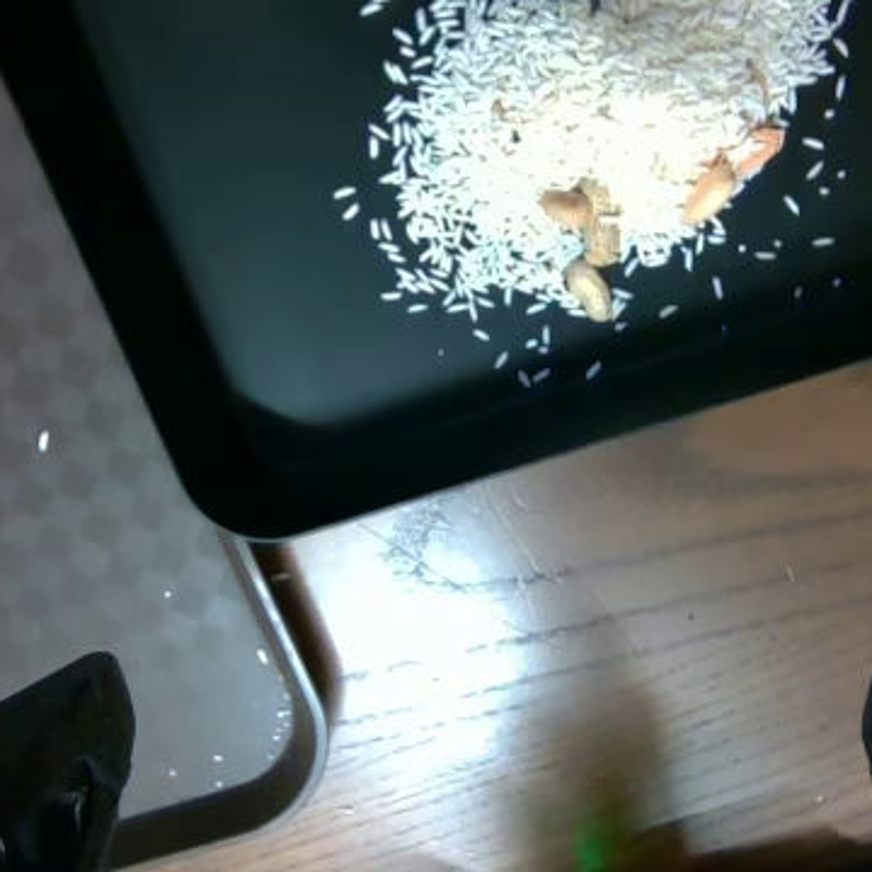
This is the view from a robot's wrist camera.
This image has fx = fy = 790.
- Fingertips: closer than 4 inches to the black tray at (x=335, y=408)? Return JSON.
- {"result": false}
